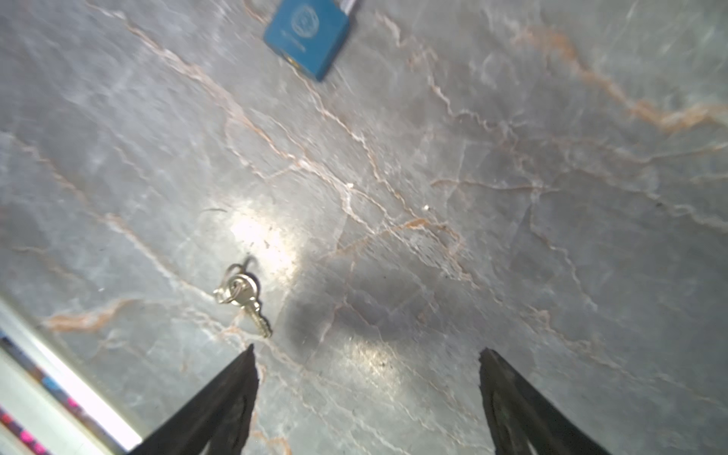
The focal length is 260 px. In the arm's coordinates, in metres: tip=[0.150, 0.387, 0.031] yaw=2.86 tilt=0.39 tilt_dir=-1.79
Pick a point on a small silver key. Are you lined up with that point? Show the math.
Small silver key: at (239, 291)
Going straight down, the gripper lands at: (366, 332)
Error right in the picture ≈ -0.058 m
Error up in the picture ≈ 0.018 m
Picture right, in the arm's axes = (cos(yaw), sin(yaw)) = (cos(2.86), sin(2.86)) = (-0.961, 0.278)
Picture up, in the arm's axes = (-sin(yaw), cos(yaw)) = (-0.278, -0.961)
Move = error right × picture right + error up × picture up = -0.058 × (-0.961, 0.278) + 0.018 × (-0.278, -0.961) = (0.051, -0.033) m
New position = tip + move = (0.150, 0.387) + (0.051, -0.033) = (0.201, 0.354) m
Length of the move = √(0.051² + (-0.033)²) = 0.061 m
Lined up (within 0.02 m)? 0.061 ≥ 0.02, so no
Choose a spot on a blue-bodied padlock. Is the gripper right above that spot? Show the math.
Blue-bodied padlock: at (307, 29)
Going straight down, the gripper lands at: (366, 332)
Error right in the picture ≈ -0.021 m
Error up in the picture ≈ 0.117 m
Picture right, in the arm's axes = (cos(yaw), sin(yaw)) = (cos(2.86), sin(2.86)) = (-0.961, 0.278)
Picture up, in the arm's axes = (-sin(yaw), cos(yaw)) = (-0.278, -0.961)
Move = error right × picture right + error up × picture up = -0.021 × (-0.961, 0.278) + 0.117 × (-0.278, -0.961) = (-0.012, -0.118) m
New position = tip + move = (0.150, 0.387) + (-0.012, -0.118) = (0.138, 0.269) m
Length of the move = √((-0.012)² + (-0.118)²) = 0.119 m
Lined up (within 0.02 m)? 0.119 ≥ 0.02, so no
